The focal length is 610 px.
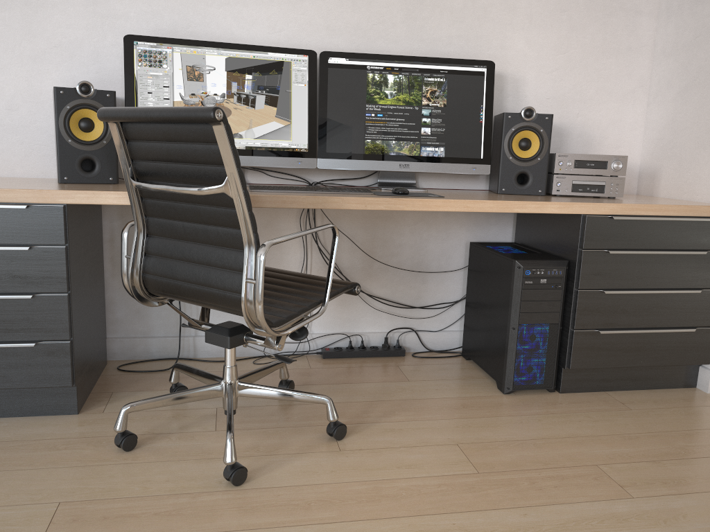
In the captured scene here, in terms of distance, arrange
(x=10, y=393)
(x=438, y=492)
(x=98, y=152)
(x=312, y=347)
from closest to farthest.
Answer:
(x=438, y=492)
(x=10, y=393)
(x=98, y=152)
(x=312, y=347)

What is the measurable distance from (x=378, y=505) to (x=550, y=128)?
163 centimetres

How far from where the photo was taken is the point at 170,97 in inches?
89.8

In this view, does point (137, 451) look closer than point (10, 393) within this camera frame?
Yes

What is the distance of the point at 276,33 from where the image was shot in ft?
8.10

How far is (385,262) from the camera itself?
2.74m

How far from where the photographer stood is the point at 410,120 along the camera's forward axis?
97.9 inches

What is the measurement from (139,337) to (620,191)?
6.80 feet

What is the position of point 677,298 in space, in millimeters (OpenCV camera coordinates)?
(1242, 124, 2371)

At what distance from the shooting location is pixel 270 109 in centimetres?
239

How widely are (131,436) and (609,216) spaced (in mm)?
1784

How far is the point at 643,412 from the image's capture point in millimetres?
2252

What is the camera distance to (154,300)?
6.34 ft

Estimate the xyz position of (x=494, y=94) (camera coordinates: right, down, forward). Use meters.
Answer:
(0.61, -0.75, 2.69)

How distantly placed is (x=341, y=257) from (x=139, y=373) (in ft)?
3.14

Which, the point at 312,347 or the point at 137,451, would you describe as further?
the point at 312,347

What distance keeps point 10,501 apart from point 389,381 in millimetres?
1363

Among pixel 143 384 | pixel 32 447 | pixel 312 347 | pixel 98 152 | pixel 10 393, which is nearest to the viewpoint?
pixel 32 447

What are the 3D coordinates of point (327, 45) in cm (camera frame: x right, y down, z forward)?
(-11, -90, 252)

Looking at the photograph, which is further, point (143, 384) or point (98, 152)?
point (143, 384)

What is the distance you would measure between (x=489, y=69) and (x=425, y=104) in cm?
30

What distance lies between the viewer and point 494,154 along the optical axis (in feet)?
8.66

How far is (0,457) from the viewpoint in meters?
1.76
